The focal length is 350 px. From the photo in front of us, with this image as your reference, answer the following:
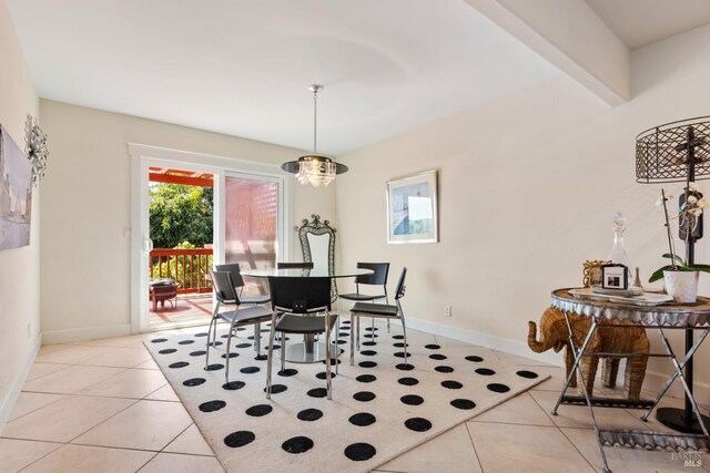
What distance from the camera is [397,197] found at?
4.27 m

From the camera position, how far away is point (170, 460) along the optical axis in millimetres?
1613

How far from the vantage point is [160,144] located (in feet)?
13.0

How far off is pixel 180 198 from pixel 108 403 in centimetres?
690

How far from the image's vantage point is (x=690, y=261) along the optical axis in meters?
1.82

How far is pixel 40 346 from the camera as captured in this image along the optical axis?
10.7ft

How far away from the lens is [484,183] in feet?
11.1

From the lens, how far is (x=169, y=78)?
2.88 meters

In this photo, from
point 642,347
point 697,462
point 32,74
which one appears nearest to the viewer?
point 697,462

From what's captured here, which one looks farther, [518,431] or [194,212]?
[194,212]

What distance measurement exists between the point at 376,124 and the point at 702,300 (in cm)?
318

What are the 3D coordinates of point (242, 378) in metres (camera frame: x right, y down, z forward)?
(-0.84, 1.06, 2.57)

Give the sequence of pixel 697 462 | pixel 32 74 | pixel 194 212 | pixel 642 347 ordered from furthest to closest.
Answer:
pixel 194 212 → pixel 32 74 → pixel 642 347 → pixel 697 462

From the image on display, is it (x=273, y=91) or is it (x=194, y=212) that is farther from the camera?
(x=194, y=212)

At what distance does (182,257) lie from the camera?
20.3 ft

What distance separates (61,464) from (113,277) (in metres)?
2.53

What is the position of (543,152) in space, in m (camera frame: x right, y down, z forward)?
(1.61, -0.72, 2.95)

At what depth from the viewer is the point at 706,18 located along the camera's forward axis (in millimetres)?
2148

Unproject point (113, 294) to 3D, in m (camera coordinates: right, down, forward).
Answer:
(-2.59, 0.62, 3.71)

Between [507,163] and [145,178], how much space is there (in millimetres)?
3848

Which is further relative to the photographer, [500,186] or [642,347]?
[500,186]

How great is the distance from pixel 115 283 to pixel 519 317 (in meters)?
4.10

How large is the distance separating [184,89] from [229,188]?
1.62 metres
